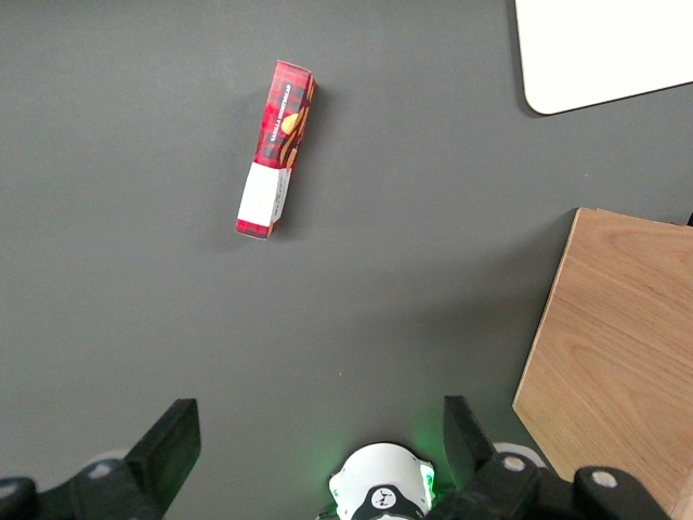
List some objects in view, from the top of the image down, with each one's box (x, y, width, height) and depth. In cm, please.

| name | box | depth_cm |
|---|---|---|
| white rectangular board | [515, 0, 178, 115] | 57.3 |
| red and white box | [236, 61, 80, 178] | 49.4 |
| light wooden box | [514, 209, 179, 311] | 50.3 |

